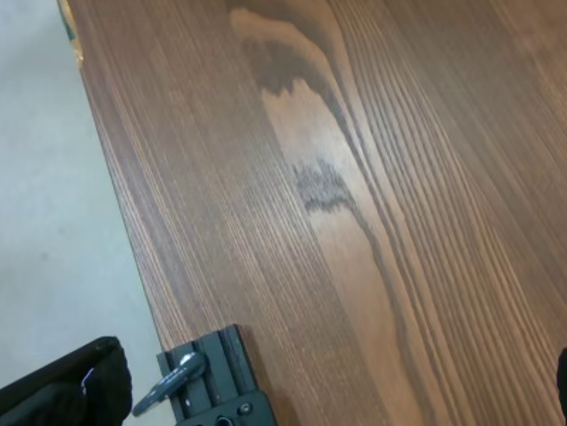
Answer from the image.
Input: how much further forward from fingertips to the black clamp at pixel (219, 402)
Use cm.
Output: 16.4
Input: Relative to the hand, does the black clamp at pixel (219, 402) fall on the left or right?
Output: left
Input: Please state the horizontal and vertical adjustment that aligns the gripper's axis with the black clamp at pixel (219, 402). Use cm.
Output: left by 9.5, down by 20.6
